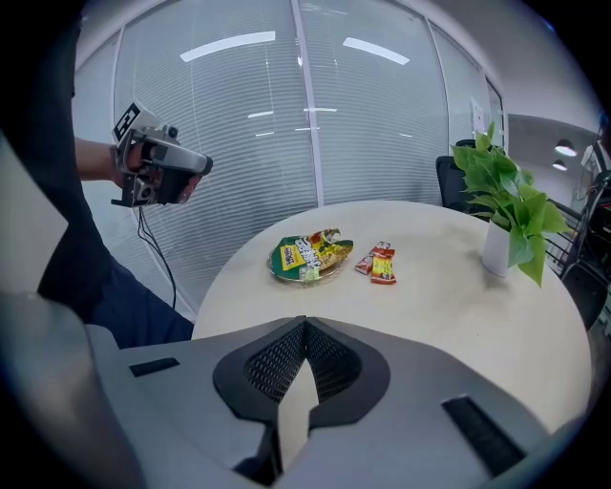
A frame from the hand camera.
The estimated depth of the container located at x=329, y=278 from the camera is 251 mm.
The image puts point x=282, y=183 at a depth of 676 mm.
Along the camera's viewing axis, the packets located at x=378, y=264 are 249 mm out.
The 3D distance between the container located at x=329, y=278 and the packets located at x=378, y=264 comes to 95 mm.
